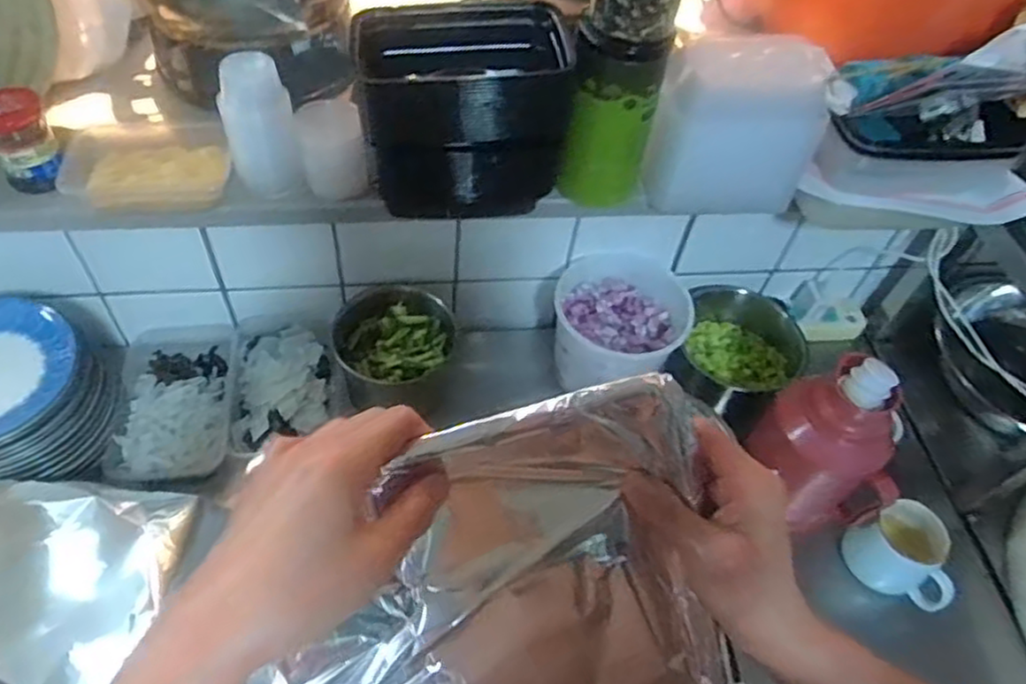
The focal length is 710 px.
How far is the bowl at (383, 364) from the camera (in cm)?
92.2
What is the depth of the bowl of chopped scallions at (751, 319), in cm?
97.0
